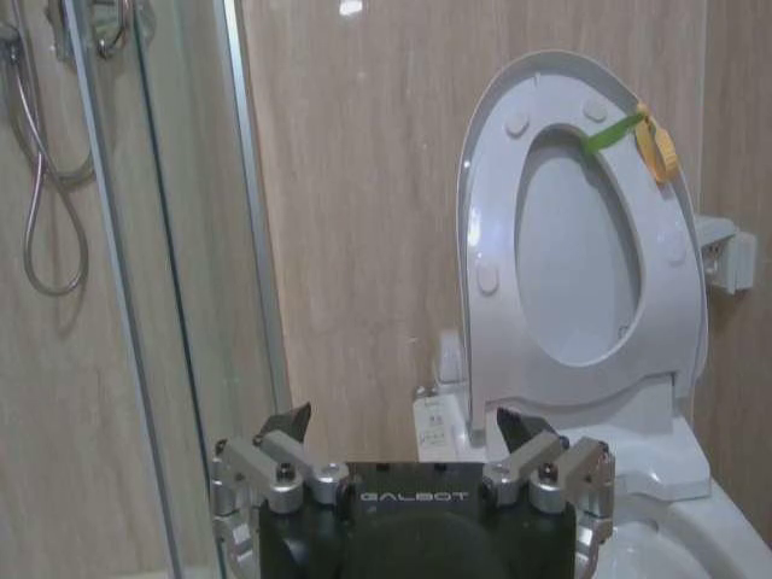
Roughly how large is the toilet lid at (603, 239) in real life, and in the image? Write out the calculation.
True size ≈ 37.4 cm
Edges: (458, 246), (695, 236)
Apparent size = √((695 − 458)² + (246 − 236)²) = 237 px
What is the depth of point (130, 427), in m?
1.01
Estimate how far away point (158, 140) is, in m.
0.64
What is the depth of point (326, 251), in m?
0.98
